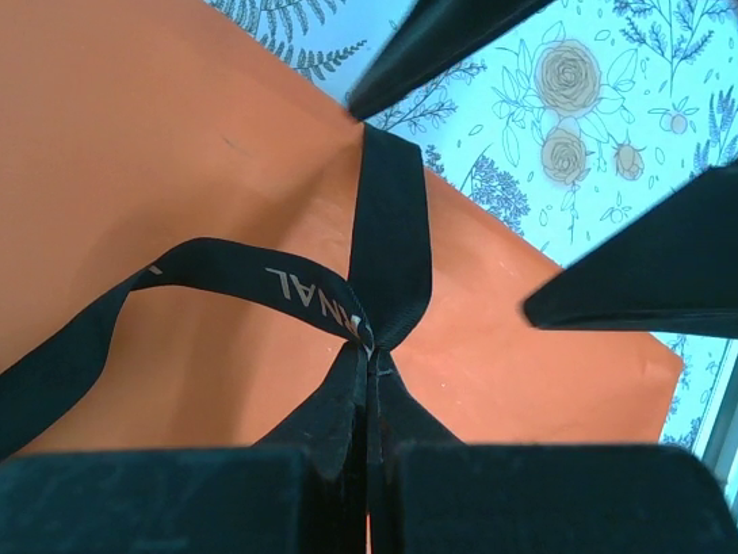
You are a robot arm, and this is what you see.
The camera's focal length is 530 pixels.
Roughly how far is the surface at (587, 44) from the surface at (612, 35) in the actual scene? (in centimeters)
~1.6 centimeters.
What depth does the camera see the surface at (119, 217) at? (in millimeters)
~185 millimeters.
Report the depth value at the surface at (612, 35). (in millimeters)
~284 millimeters.
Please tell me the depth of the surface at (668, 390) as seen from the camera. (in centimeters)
~27.2 centimeters.
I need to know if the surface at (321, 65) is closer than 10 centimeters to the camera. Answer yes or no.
No.
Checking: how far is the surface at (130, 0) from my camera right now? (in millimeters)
~187 millimeters.
